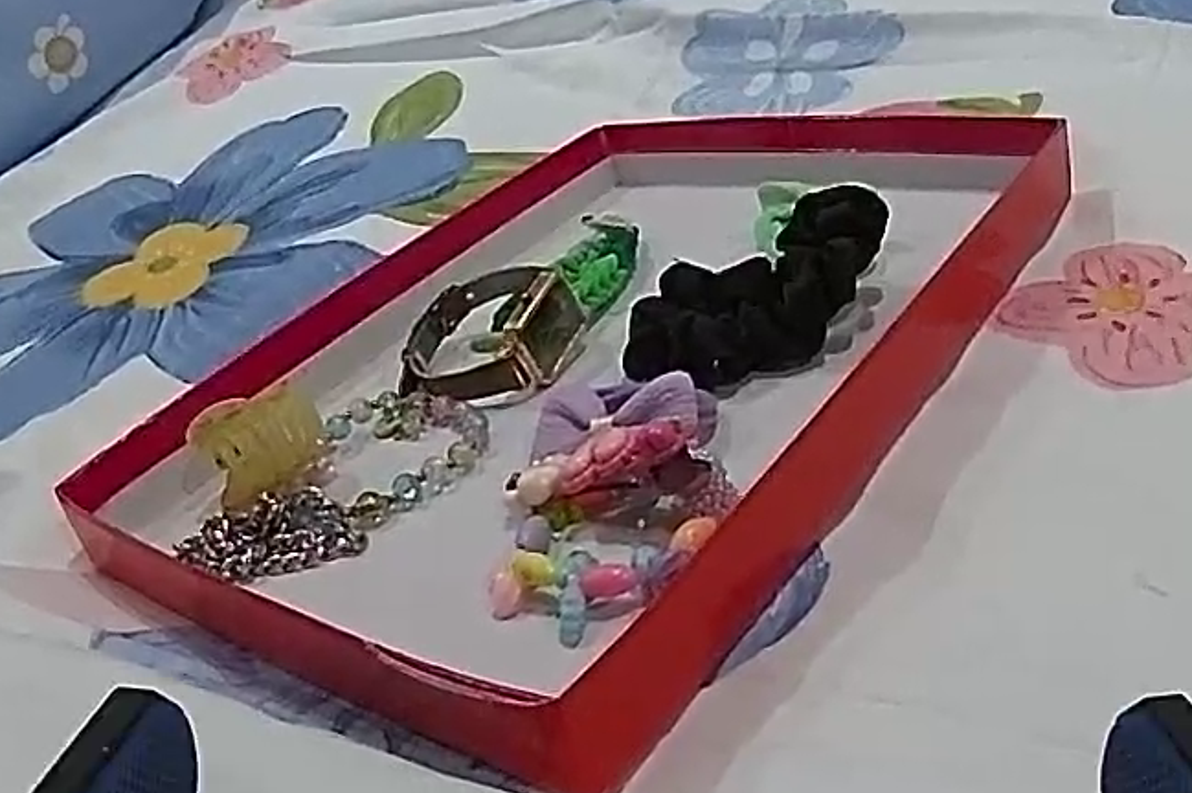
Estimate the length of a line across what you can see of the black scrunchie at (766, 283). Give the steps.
True size ≈ 8.6 cm
Opposite edges: (627, 376), (883, 237)
Size in the image = √((883 - 627)² + (376 - 237)²) = 291 px
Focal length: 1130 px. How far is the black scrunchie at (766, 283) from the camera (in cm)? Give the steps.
Depth = focal length × true size / size in the image = 1130 × 8.6 / 291 = 33.4 cm
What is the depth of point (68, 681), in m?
0.202
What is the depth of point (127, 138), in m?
0.634
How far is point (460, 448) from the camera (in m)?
0.320
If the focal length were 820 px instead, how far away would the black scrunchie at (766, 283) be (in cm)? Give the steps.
Depth = focal length × true size / size in the image = 820 × 8.6 / 291 = 24.2 cm
